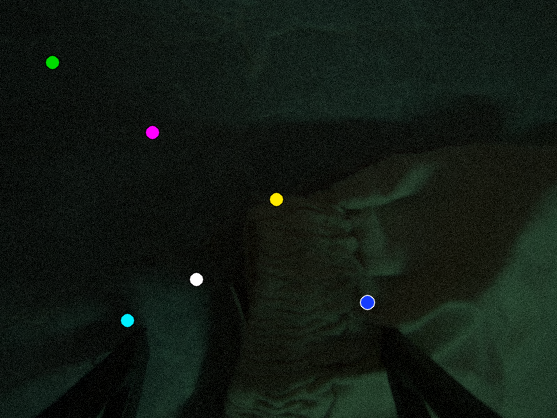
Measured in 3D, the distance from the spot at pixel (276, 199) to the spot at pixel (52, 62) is 101 millimeters.
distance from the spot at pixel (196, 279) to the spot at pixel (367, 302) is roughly 74 millimeters
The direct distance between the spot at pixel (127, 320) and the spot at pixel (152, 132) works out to 75 millimeters.
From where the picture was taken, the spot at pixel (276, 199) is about 122 millimeters away.
